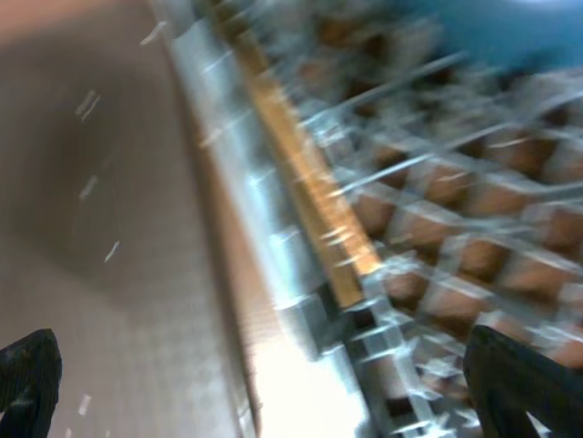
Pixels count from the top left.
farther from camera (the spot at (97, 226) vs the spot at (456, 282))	the spot at (97, 226)
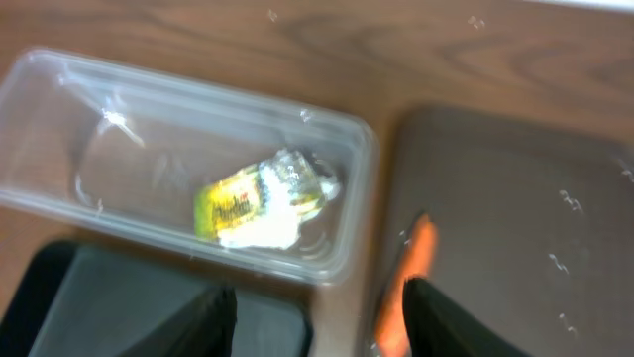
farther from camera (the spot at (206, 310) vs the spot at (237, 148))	the spot at (237, 148)
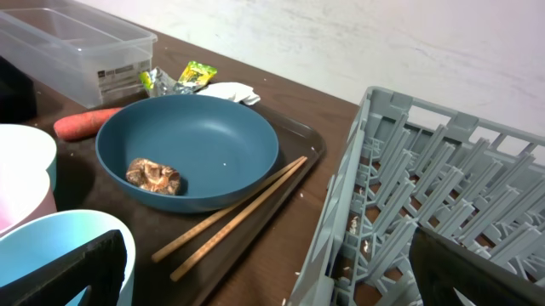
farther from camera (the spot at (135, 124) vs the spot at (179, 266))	the spot at (135, 124)
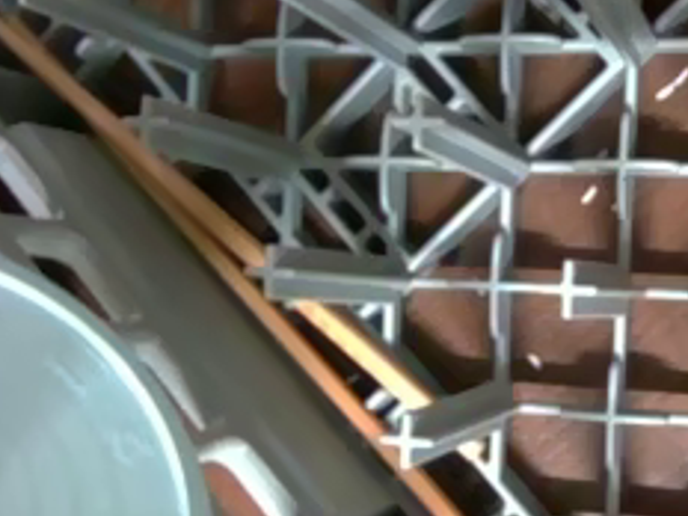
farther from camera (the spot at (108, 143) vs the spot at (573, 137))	the spot at (108, 143)
